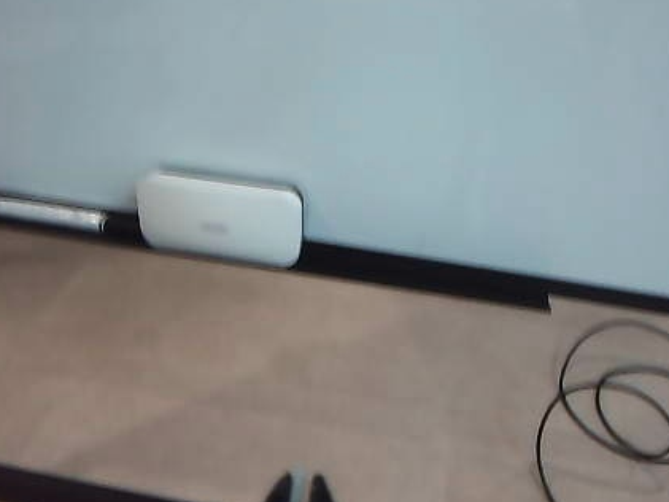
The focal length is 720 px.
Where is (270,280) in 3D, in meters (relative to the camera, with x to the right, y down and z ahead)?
(-0.151, 0.070, 1.744)

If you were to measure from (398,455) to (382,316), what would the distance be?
0.396 meters

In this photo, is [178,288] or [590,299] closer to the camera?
[590,299]

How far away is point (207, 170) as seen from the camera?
562 mm

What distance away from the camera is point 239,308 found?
1.650 meters

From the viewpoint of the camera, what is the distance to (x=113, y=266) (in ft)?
5.884

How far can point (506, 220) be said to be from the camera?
1.699 feet

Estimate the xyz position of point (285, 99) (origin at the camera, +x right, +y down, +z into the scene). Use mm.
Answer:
(-35, -109, 513)

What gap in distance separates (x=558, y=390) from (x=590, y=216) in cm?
100.4

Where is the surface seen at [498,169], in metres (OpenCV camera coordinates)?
(0.115, -0.057, 0.499)

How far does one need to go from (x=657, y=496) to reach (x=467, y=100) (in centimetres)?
99.5

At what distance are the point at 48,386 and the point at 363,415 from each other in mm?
605

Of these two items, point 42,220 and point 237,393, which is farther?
point 237,393

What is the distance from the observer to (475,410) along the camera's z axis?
137.5 cm

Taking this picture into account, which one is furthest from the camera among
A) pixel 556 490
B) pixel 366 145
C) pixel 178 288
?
pixel 178 288

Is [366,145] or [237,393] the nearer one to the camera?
[366,145]

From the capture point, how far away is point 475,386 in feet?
4.691

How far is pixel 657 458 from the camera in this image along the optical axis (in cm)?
127.7

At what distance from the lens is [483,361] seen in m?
1.495

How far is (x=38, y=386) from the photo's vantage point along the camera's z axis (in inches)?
56.61

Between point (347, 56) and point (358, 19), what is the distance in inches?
1.04

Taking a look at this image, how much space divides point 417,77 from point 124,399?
110.4 cm

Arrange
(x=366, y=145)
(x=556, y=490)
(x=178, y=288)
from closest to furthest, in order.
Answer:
(x=366, y=145)
(x=556, y=490)
(x=178, y=288)
